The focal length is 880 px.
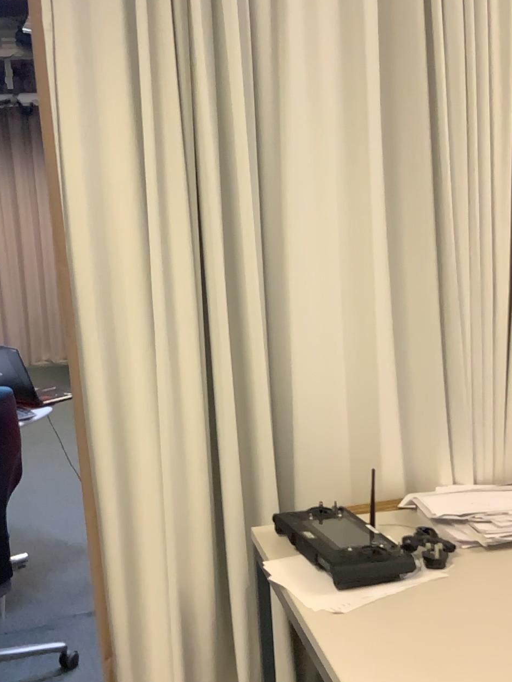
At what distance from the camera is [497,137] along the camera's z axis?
2.15 meters

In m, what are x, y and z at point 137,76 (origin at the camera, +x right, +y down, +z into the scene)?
(-0.27, -0.60, 1.97)

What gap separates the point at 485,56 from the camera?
83.0 inches

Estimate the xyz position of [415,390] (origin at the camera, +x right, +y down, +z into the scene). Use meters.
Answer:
(0.41, 0.13, 2.28)

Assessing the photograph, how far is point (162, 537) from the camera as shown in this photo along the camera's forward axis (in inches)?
84.1

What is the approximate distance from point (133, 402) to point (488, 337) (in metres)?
0.90

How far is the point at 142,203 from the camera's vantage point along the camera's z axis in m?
2.00

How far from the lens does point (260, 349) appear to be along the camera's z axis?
2.14 meters

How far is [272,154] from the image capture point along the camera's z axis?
208cm

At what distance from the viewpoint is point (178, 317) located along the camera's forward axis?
2.05 m

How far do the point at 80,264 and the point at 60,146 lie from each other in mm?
270

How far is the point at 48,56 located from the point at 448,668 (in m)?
1.47

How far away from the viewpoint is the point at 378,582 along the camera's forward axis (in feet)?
5.47

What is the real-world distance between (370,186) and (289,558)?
931mm

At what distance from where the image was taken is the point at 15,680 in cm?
273

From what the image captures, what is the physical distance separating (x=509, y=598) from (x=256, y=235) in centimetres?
98

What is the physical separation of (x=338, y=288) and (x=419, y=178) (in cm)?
33

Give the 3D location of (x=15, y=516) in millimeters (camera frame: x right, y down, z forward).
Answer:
(-1156, 848, 4157)
